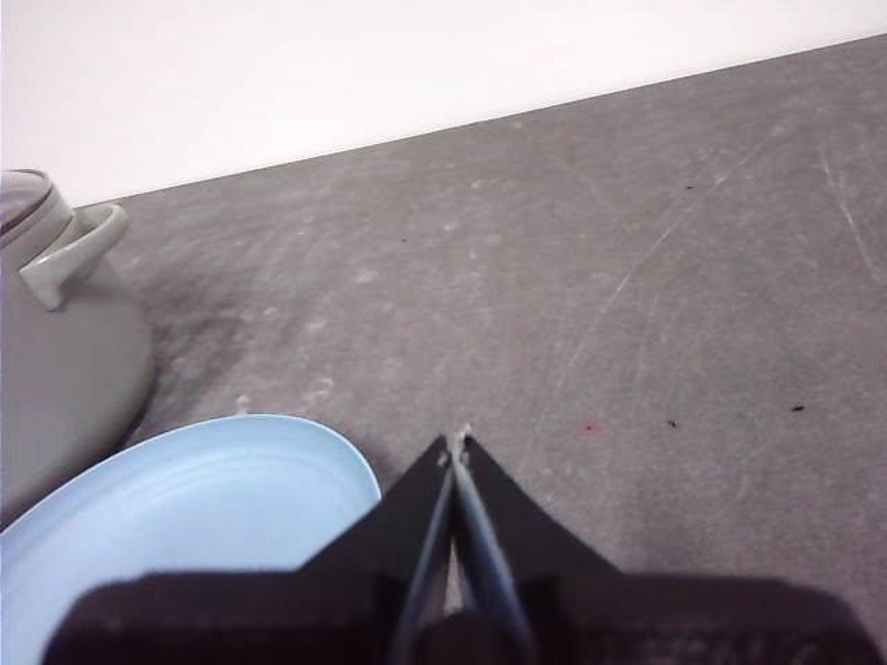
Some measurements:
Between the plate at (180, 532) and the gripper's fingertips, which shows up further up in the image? The gripper's fingertips
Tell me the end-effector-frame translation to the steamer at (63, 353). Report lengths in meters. 0.195 m to the left, 0.052 m down and 0.173 m forward
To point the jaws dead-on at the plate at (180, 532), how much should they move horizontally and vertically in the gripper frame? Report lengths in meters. 0.127 m to the left and 0.122 m down
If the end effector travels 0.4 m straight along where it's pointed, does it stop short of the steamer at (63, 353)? No
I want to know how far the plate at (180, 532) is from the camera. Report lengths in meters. 0.293 m
